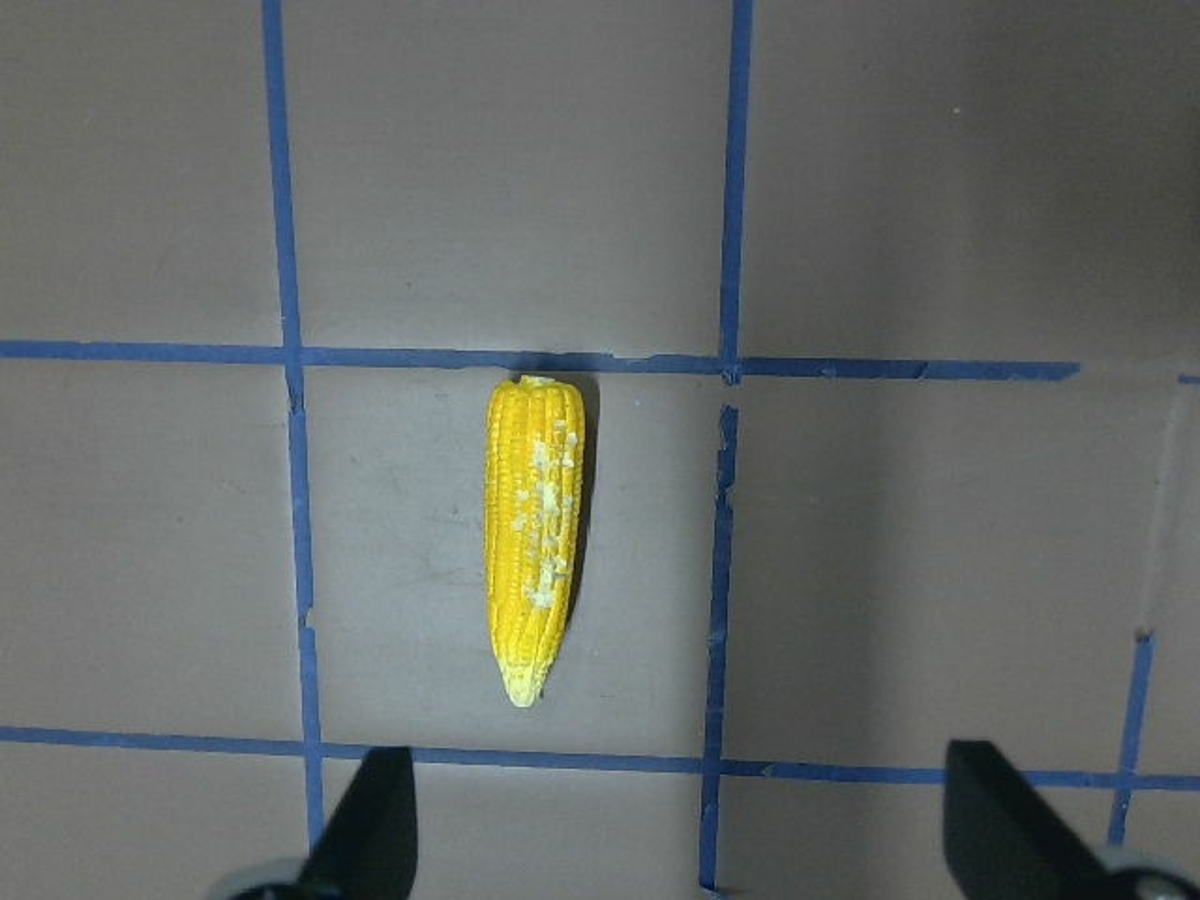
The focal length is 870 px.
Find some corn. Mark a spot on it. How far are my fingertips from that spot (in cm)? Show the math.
Where the fingertips would meet: at (672, 765), depth ≈ 16.0 cm
Corn: at (535, 413), depth ≈ 43.4 cm
Ahead = object depth − fingertip depth = 43.4 − 16.0 = 27.4 cm
Right of the fingertips ≈ -4.7 cm
Down from the fingertips ≈ -7.7 cm
Straight-line distance = √(ahead² + right² + down²) = √(27.4² + (-4.7)² + (-7.7)²) = 28.8 cm
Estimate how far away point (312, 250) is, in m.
0.47
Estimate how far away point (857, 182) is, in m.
0.45
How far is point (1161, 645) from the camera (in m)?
0.49
